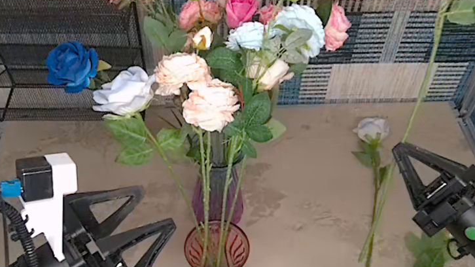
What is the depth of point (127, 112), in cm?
64.6
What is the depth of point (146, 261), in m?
0.471
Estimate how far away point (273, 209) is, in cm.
105.0
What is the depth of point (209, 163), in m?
0.715
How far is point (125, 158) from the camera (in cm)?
69.5
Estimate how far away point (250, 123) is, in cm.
69.3
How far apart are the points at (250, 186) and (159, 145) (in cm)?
43.4
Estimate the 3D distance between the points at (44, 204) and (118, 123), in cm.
25.3
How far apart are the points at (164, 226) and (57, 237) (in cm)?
9.8
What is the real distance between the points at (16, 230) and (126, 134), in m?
0.269
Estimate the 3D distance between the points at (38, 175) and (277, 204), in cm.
70.0
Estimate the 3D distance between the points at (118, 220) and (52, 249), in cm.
10.4
